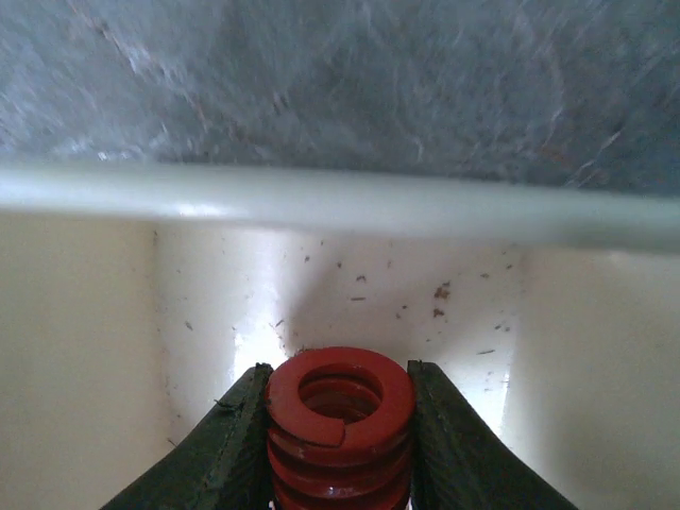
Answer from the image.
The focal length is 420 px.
What's the 3D distance the spot at pixel 237,310 to the spot at pixel 256,35? A rough figure will do. Spell it out.
six centimetres
What depth would a depth sensor at the camera report for the spot at pixel 264,344? A rough figure will do. Spell it out.
eleven centimetres
If I'm looking through this camera, how far away is the spot at pixel 159,425? A rough figure will do. Spell it out.
eleven centimetres
Guess how far the spot at pixel 237,310 is from the lens. A rough figure will do. Spell it out.
ten centimetres
What's the depth to the spot at pixel 493,165? A rough figure will do. Spell it out.
nine centimetres
Distance of the spot at pixel 531,303 from the lens? A rough figure will do. Spell it out.
nine centimetres
How far is the spot at pixel 325,182 from me, looking through this camera? A rough figure will do. Spell it out.
nine centimetres
